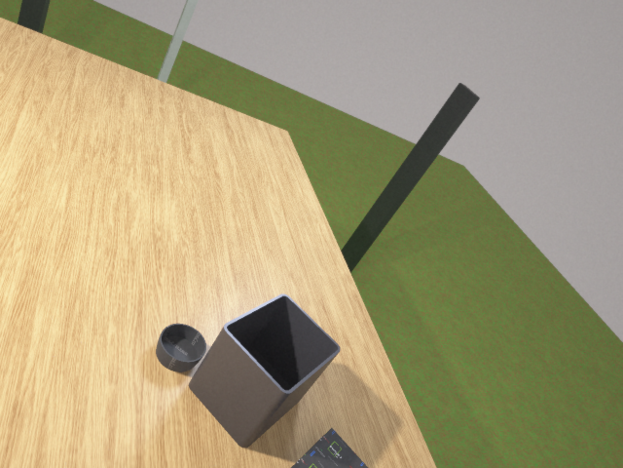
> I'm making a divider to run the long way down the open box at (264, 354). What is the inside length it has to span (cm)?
13.2cm
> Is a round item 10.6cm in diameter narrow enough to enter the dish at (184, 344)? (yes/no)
No
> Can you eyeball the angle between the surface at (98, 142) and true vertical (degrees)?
90°
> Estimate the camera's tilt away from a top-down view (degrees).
62°
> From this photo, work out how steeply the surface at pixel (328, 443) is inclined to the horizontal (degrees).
0°
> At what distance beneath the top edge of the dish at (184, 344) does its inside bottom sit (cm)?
2.3cm
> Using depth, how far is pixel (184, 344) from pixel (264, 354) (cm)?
12.5cm
